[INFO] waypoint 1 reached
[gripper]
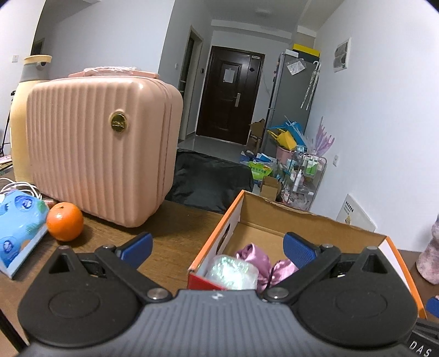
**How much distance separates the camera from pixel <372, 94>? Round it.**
3 ft

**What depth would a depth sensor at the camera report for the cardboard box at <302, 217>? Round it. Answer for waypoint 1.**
1 ft

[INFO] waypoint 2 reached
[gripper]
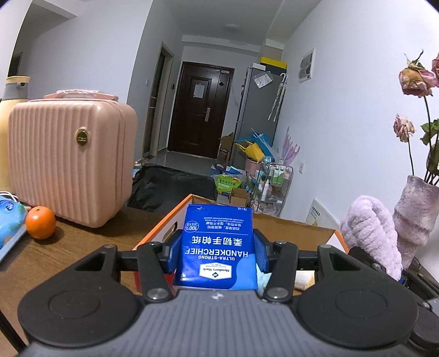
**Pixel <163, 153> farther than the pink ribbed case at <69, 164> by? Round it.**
13 ft

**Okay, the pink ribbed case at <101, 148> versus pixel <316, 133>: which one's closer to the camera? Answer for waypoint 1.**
The pink ribbed case at <101, 148>

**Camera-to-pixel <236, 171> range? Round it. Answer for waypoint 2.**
9 ft

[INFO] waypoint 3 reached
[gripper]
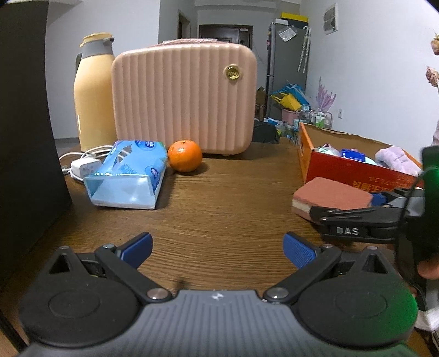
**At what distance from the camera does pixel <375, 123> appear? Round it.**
3 ft

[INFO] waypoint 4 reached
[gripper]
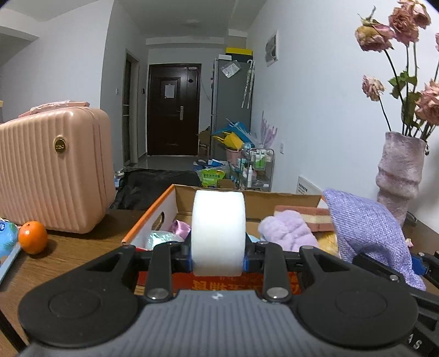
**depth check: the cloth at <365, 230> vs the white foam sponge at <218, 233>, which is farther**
The cloth

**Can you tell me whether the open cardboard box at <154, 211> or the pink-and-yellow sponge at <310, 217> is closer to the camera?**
The pink-and-yellow sponge

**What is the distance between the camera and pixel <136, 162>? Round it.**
12 ft

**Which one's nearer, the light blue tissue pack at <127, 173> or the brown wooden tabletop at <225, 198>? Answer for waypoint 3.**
The light blue tissue pack

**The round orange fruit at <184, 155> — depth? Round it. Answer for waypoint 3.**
1 ft

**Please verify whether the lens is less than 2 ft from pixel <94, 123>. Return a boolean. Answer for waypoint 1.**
True

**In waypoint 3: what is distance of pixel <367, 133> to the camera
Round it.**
4 ft

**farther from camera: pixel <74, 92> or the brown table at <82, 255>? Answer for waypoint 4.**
Pixel <74, 92>

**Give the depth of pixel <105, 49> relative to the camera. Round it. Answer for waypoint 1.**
7 ft

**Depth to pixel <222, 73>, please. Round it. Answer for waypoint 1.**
13 ft

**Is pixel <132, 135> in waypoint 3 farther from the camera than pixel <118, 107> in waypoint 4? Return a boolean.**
False

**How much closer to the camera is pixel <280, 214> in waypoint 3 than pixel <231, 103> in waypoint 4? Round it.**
8 ft

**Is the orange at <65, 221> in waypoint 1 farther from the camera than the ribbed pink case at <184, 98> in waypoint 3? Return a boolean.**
False

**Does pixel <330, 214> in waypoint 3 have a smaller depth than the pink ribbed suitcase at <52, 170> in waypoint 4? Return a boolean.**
True

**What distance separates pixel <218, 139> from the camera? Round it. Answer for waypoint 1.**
15 ft

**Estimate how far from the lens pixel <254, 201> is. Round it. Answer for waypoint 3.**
1 ft

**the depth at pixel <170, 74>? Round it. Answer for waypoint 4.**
13 ft

